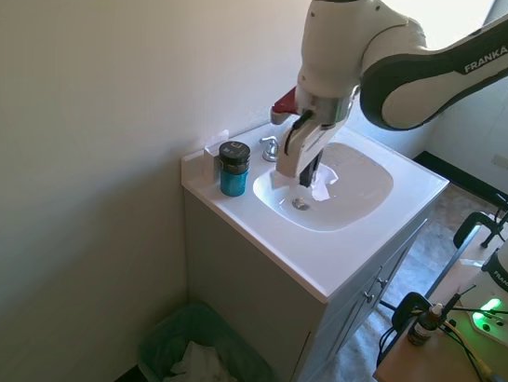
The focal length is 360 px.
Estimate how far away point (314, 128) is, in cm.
56.1
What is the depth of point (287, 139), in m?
0.531
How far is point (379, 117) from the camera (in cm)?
45.1
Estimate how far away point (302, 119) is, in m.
0.543
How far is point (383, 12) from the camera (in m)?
0.461
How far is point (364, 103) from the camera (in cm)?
45.8
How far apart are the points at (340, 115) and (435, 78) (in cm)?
16.7
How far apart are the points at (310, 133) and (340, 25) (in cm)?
15.5
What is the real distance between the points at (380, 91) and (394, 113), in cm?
3.1
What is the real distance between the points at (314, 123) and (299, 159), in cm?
6.1
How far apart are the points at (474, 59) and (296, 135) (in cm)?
24.2
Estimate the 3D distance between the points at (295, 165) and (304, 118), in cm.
7.1
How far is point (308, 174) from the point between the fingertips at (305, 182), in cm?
4.0
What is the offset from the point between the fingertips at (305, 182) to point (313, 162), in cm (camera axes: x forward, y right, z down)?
-6.1, 0.8, -3.1
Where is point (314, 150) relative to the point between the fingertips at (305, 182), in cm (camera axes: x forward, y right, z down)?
-11.1, 0.6, -4.4
